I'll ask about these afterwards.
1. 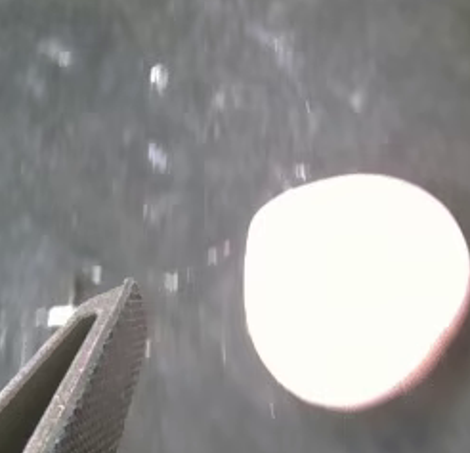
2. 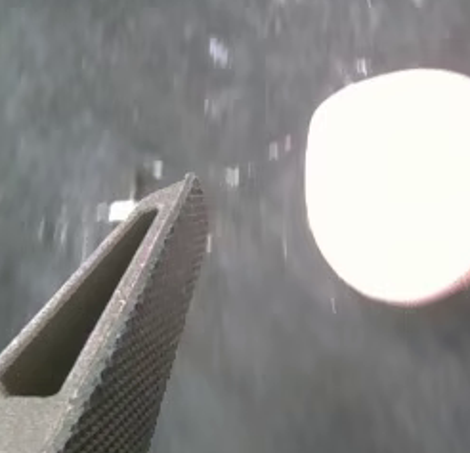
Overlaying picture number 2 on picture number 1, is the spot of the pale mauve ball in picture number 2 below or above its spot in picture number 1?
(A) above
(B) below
(A)
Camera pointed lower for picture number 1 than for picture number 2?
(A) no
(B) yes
(A)
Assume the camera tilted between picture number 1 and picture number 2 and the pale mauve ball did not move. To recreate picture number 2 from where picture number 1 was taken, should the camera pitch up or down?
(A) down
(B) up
(A)
